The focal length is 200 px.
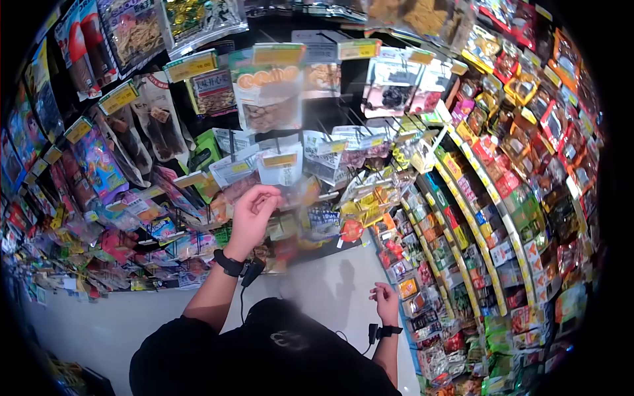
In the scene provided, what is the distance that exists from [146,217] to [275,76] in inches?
26.49

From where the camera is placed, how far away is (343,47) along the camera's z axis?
28.5 cm

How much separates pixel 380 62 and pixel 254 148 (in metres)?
0.42

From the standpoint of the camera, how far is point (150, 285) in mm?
1264

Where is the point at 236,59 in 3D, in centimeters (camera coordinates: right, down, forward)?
(-13.6, -27.3, 32.8)

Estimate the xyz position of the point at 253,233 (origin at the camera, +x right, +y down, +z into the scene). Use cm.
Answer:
(-9.6, 7.7, 38.1)

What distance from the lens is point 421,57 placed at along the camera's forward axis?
32.7cm

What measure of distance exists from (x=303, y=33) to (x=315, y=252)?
1.51 m

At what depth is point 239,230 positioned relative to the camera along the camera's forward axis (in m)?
0.38

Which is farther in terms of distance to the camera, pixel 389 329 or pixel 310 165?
pixel 310 165

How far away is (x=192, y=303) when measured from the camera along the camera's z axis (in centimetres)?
33.6

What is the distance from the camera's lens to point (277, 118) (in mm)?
485

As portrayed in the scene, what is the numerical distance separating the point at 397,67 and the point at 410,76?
0.219ft

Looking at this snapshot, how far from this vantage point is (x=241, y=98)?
1.317 ft

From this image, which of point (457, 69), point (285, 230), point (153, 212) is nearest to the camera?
point (457, 69)

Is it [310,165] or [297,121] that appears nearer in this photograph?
[297,121]

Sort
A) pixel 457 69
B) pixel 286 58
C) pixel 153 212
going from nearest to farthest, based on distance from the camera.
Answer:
pixel 286 58 < pixel 457 69 < pixel 153 212

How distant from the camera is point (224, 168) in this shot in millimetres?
475

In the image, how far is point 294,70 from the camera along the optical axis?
1.281ft

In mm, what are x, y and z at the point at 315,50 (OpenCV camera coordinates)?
(33, -397, 458)

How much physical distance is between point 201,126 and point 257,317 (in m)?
0.69

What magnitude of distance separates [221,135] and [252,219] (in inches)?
14.90
